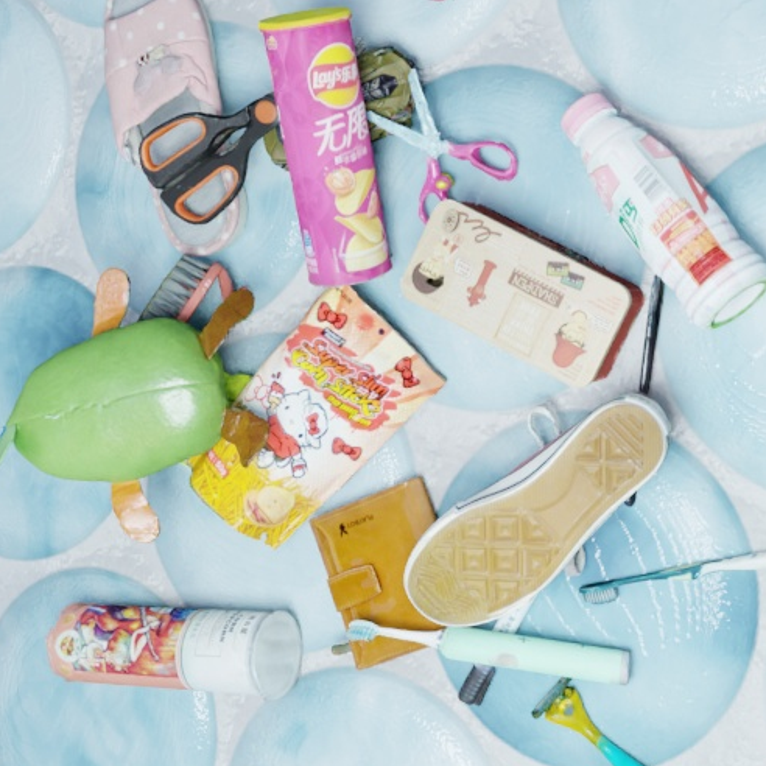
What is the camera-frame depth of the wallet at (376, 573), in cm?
115.3
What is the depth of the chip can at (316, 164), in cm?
112.1
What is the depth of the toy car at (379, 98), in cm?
117.7
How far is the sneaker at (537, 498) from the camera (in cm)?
106.8
